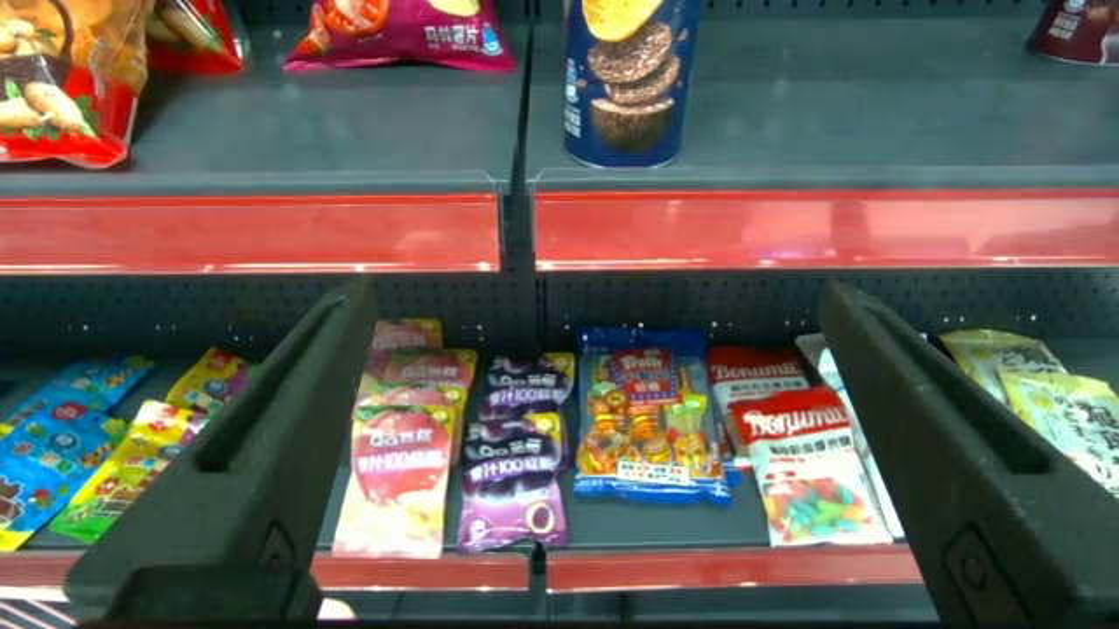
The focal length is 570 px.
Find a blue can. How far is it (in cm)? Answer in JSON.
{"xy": [632, 37], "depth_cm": 25.0}
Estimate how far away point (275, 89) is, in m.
0.39
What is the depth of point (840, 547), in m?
0.57
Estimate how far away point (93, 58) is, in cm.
32.0
